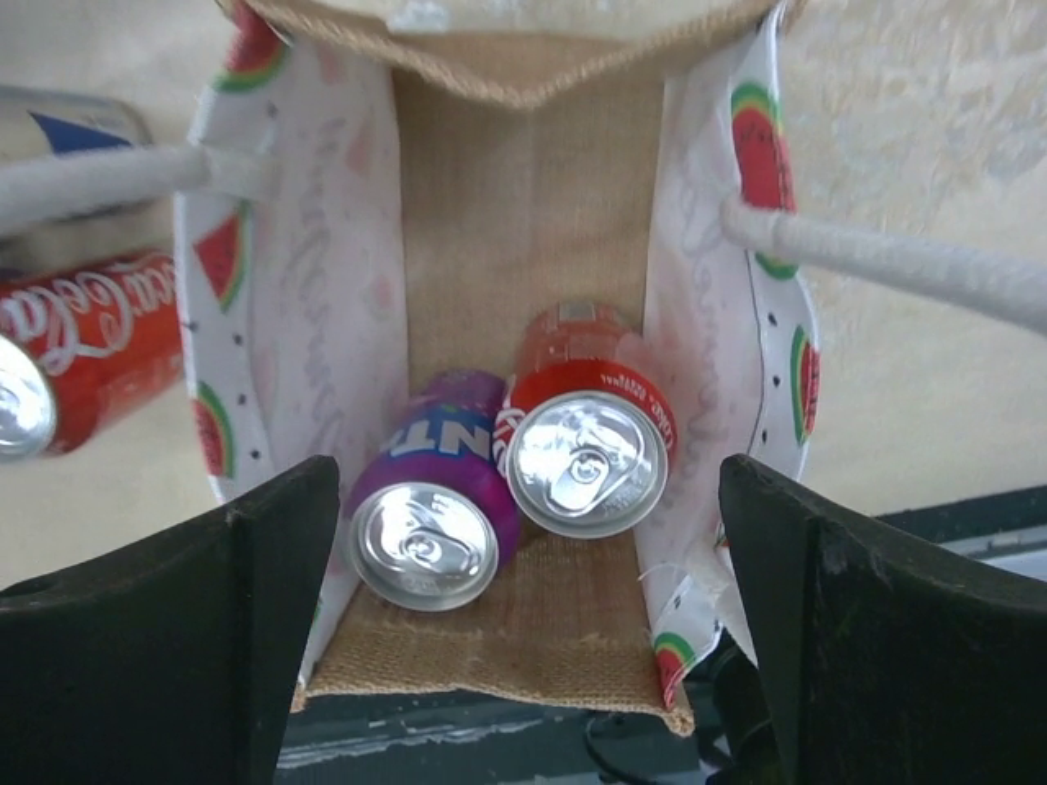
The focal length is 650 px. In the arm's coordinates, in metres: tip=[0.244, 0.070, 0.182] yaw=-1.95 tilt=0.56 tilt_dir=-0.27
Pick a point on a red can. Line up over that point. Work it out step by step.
Red can: pixel (89, 334)
Going straight down, the gripper lands at: (544, 381)
Offset right in the picture ≈ -0.163 m
Offset up in the picture ≈ 0.012 m
Picture right, in the arm's axes = (cos(yaw), sin(yaw)) = (cos(-1.95), sin(-1.95)) = (-0.370, -0.929)
Picture up, in the arm's axes = (-sin(yaw), cos(yaw)) = (0.929, -0.370)
Move = offset right × picture right + offset up × picture up = -0.163 × (-0.370, -0.929) + 0.012 × (0.929, -0.370) = (0.071, 0.147) m
Goal = tip + move = (0.244, 0.070) + (0.071, 0.147) = (0.315, 0.217) m
Length of the move = √(0.071² + 0.147²) = 0.163 m
Lined up before the move (within 0.02 m)? 0.163 ≥ 0.02, so no
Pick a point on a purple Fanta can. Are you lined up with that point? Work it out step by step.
Purple Fanta can: pixel (434, 530)
Going straight down, the gripper lands at: (544, 381)
Offset right in the picture ≈ -0.039 m
Offset up in the picture ≈ -0.054 m
Picture right, in the arm's axes = (cos(yaw), sin(yaw)) = (cos(-1.95), sin(-1.95)) = (-0.370, -0.929)
Picture up, in the arm's axes = (-sin(yaw), cos(yaw)) = (0.929, -0.370)
Move = offset right × picture right + offset up × picture up = -0.039 × (-0.370, -0.929) + (-0.054) × (0.929, -0.370) = (-0.036, 0.056) m
Goal = tip + move = (0.244, 0.070) + (-0.036, 0.056) = (0.208, 0.126) m
Length of the move = √((-0.036)² + 0.056²) = 0.067 m
Lined up (within 0.02 m)? 0.067 ≥ 0.02, so no
